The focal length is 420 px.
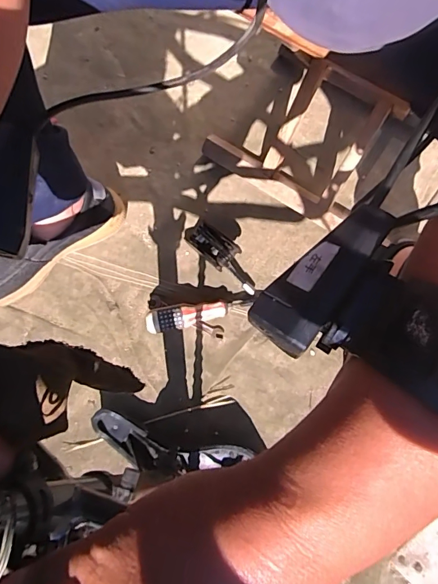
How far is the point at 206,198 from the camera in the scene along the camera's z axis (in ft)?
2.181

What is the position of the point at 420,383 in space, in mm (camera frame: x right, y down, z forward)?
(65, 29, 135)

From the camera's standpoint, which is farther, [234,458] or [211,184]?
[211,184]

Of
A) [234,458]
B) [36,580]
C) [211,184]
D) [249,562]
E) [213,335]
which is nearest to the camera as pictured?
[249,562]

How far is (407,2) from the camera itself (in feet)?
0.782

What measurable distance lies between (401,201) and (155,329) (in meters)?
0.447

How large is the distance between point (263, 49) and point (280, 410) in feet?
1.935

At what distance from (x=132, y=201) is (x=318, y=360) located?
14.76 inches

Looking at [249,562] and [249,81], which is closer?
[249,562]

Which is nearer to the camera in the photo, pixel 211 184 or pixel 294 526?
pixel 294 526

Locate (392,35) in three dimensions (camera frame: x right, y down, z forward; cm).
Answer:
(10.6, -15.8, 25.9)

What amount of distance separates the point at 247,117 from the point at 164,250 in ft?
0.878

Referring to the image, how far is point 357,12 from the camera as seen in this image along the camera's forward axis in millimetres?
245

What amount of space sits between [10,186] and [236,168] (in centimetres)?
46.2

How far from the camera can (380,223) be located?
0.176 meters

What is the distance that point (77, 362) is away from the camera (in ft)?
0.942

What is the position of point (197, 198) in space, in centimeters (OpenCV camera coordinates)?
(-3.4, -14.8, 66.7)

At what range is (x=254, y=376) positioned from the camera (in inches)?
23.31

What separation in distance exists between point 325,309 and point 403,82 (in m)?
0.274

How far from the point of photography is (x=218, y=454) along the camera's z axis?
21.31 inches

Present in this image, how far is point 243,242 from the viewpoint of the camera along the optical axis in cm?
65.1

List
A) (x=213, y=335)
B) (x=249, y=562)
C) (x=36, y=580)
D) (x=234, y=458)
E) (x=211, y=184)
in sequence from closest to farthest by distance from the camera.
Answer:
(x=249, y=562) → (x=36, y=580) → (x=234, y=458) → (x=213, y=335) → (x=211, y=184)

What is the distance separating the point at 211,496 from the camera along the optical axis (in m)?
0.154
